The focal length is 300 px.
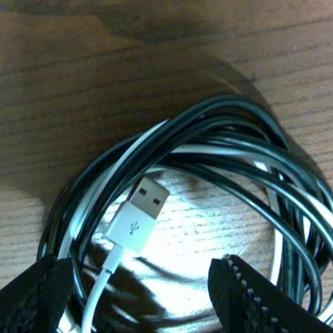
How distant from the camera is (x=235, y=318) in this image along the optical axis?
0.086 m

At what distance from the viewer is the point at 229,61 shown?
0.105 meters

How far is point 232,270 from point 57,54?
0.088 meters

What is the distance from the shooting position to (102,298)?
0.423 ft

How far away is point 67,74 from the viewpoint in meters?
0.099

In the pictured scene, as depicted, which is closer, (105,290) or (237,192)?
(237,192)

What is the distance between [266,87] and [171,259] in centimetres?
7.7

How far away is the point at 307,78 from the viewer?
110mm

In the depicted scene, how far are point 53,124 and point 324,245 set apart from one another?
115 mm

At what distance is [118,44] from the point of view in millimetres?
98

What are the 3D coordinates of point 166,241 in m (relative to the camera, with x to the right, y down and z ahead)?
(0.000, 0.031, 0.124)

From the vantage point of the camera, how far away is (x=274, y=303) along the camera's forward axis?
6.8cm

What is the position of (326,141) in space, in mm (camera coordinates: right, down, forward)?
(60, -9, 119)

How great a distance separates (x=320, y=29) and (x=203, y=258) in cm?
9.5

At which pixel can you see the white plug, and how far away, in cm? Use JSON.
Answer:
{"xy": [141, 208], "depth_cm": 10.1}

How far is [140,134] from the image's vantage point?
0.098 metres

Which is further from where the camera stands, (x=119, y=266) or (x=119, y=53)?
(x=119, y=266)

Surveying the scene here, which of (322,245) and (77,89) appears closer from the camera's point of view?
(77,89)
